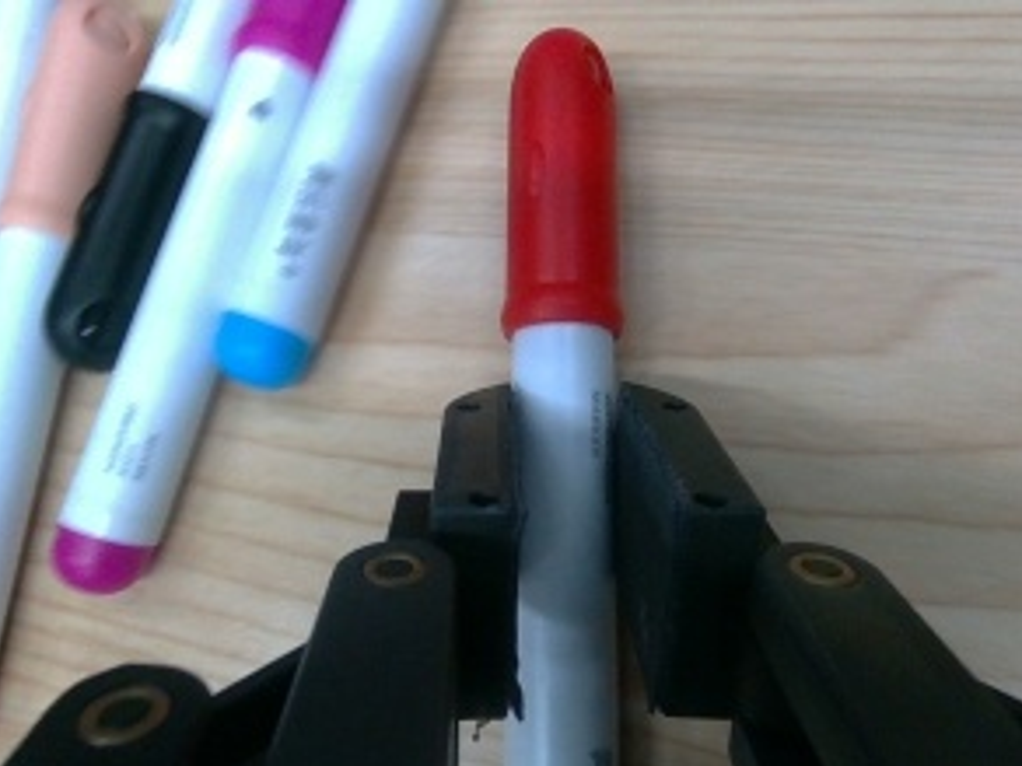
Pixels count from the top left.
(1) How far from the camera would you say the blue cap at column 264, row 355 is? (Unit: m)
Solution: 0.12 m
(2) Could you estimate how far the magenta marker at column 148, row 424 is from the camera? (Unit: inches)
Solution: 5 in
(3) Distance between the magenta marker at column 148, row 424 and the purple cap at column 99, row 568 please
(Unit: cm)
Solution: 2 cm
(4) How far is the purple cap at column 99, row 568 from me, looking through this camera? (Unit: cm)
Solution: 12 cm
